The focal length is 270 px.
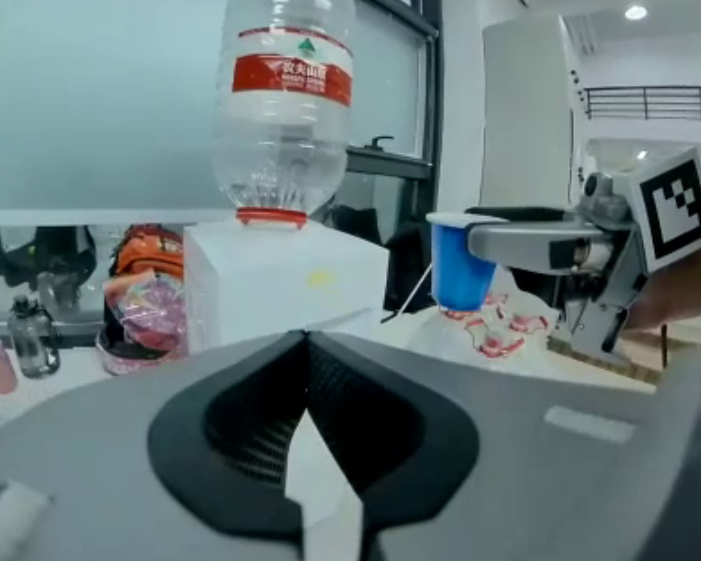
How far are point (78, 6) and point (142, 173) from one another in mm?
577

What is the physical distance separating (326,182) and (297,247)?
4.59 inches

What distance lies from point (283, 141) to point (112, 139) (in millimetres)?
648

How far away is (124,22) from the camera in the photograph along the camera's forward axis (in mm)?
379

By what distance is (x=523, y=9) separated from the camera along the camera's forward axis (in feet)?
5.053

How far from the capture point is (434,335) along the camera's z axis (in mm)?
986

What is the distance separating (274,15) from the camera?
0.253 meters

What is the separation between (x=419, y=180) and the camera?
1491mm

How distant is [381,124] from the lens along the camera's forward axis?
3.847 ft

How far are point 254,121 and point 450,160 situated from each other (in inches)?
52.48

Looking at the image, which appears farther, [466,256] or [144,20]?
[144,20]

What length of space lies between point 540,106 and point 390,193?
900 millimetres

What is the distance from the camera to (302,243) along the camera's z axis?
37.9 centimetres

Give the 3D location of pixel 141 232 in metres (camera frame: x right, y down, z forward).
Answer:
(-0.604, -0.110, 0.641)

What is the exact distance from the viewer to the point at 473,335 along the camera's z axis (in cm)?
93.2

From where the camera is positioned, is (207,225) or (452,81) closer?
(207,225)

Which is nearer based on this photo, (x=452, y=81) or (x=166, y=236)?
(x=166, y=236)

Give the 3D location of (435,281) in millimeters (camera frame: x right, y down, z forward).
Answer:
(76, 2, 248)

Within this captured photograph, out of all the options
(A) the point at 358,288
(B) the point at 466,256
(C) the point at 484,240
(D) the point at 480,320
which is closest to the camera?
(C) the point at 484,240

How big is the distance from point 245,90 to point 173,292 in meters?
0.514

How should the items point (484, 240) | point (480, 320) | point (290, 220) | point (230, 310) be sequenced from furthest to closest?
point (480, 320)
point (290, 220)
point (230, 310)
point (484, 240)

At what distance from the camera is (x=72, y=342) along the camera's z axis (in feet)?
2.063

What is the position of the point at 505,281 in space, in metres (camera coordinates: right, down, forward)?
(0.720, 0.030, 1.238)
